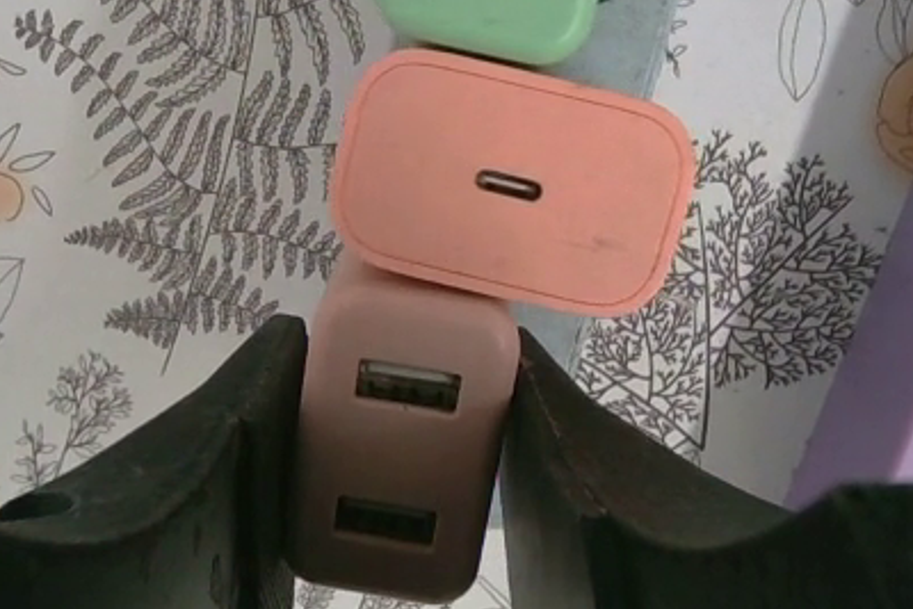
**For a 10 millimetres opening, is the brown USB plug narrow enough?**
No.

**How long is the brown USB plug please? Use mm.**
About 41 millimetres, I think.

